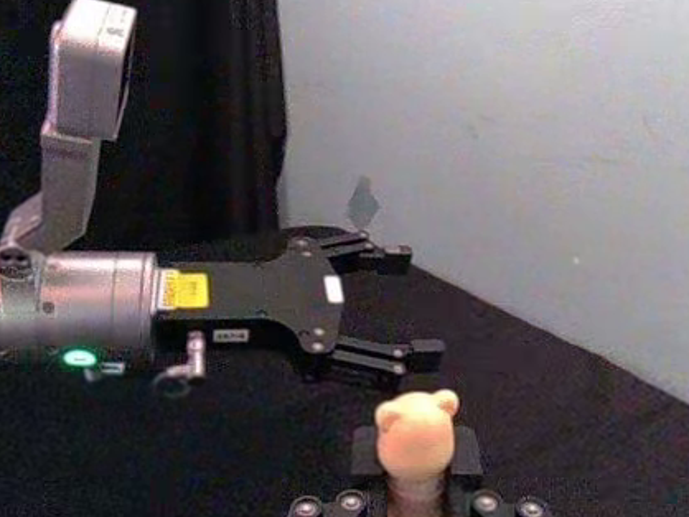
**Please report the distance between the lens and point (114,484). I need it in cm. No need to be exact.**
Around 41 cm.

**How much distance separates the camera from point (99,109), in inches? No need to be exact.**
It's about 10 in away.

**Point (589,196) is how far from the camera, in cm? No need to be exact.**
54 cm.

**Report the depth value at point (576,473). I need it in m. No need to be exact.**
The camera is 0.41 m from point (576,473).

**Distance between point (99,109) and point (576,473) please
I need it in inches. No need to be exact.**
~14 in

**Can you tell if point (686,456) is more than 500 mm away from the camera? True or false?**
false

